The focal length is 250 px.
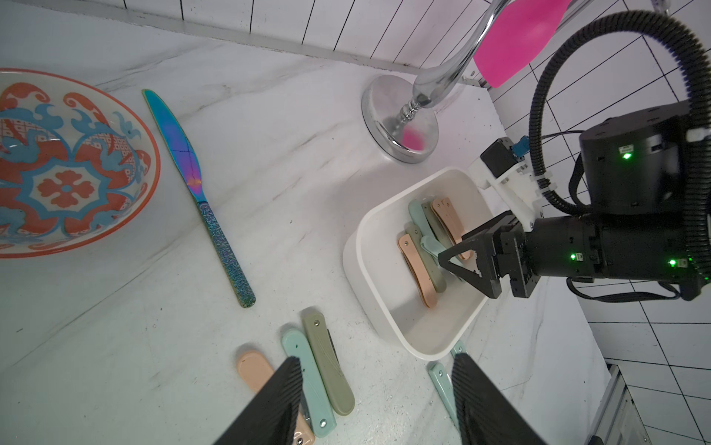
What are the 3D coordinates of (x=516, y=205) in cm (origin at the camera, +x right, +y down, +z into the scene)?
(15.3, -1.8, 25.8)

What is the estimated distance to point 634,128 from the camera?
0.16m

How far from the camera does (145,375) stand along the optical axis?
19.1 cm

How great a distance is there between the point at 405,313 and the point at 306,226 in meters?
0.16

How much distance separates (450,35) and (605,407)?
766mm

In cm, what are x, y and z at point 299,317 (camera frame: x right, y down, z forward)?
(-7.1, 9.1, 25.9)

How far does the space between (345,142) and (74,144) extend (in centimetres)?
26.3

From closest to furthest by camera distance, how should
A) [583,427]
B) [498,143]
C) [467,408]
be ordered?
1. [467,408]
2. [498,143]
3. [583,427]

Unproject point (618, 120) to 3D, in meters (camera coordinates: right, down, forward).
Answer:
(0.185, -0.072, 0.184)

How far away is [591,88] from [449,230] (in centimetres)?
47.4

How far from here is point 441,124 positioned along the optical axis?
1.622 ft

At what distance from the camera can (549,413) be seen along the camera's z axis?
0.41 meters

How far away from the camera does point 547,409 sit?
16.19 inches

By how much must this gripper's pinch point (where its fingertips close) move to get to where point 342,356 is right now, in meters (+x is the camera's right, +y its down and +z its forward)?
(-0.027, 0.084, 0.175)

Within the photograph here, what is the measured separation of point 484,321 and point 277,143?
38.7cm

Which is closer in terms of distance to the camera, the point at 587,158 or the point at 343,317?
the point at 587,158

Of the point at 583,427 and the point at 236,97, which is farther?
the point at 583,427

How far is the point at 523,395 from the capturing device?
0.39 meters

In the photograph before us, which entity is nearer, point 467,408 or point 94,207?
point 467,408

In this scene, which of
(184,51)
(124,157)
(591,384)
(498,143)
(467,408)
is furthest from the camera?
(591,384)

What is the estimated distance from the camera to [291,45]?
1.260ft

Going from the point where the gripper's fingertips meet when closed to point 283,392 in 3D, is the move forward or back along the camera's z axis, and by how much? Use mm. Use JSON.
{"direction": "back", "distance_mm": 19}

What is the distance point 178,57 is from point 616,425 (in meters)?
0.92

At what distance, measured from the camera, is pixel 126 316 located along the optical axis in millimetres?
195

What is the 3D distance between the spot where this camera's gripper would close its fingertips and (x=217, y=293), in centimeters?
19.3

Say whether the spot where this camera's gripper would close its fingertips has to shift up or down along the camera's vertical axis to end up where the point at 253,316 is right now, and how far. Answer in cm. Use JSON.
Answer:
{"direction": "down", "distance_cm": 3.3}

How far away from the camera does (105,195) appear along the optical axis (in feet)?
0.66
